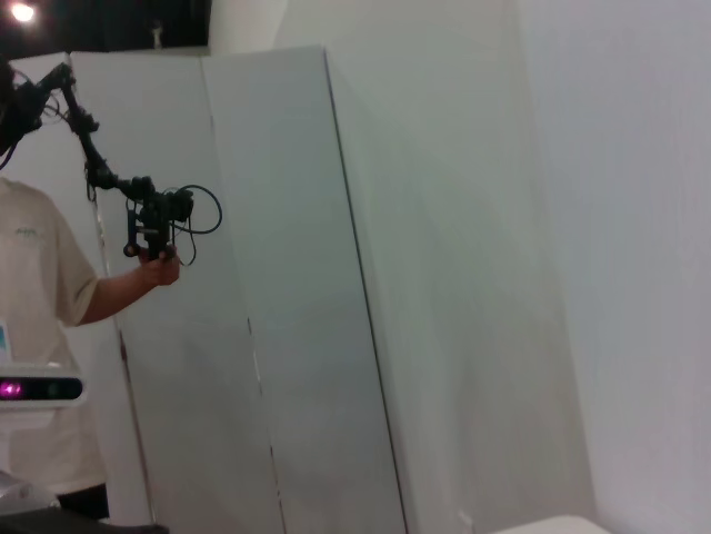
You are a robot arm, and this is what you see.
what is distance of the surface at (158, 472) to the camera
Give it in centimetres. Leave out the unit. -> 189.5
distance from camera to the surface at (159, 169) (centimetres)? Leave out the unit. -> 173.3
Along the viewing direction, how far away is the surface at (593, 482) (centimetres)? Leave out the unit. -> 83.2
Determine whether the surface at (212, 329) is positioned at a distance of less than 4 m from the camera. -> Yes
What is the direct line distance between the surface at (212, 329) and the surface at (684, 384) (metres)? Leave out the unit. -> 1.431
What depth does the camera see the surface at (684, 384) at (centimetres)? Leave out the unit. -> 62.9
